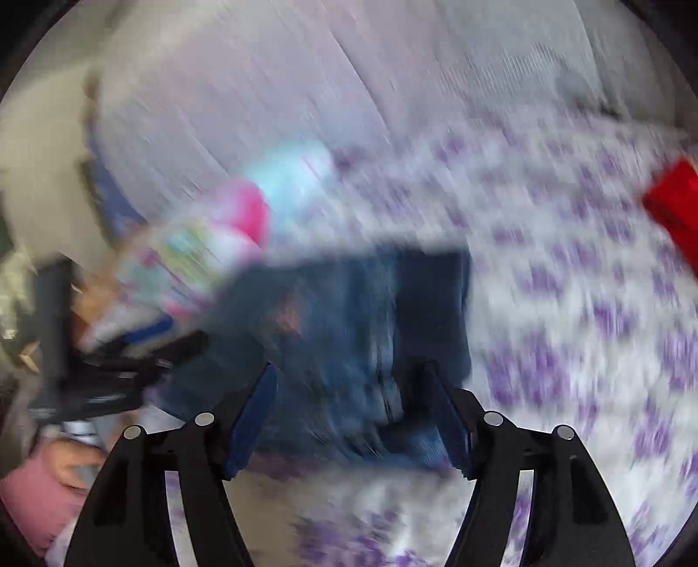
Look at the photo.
- Pixel (524,379) or pixel (548,227): which one is farther away from the camera?
= pixel (548,227)
- What's the distance to pixel (359,148) from the camera position, in cm? Leave out the unit.
= 48.5
- Of pixel (504,317) and pixel (166,242), which lies nearer to the camera?
= pixel (504,317)
- In this photo, does pixel (529,375) lie less than 10 centimeters from the point the shot was taken from?
= no
- How far does pixel (569,400) lie from the point of view of this shot, in cm? Leave out the unit.
= 11.4
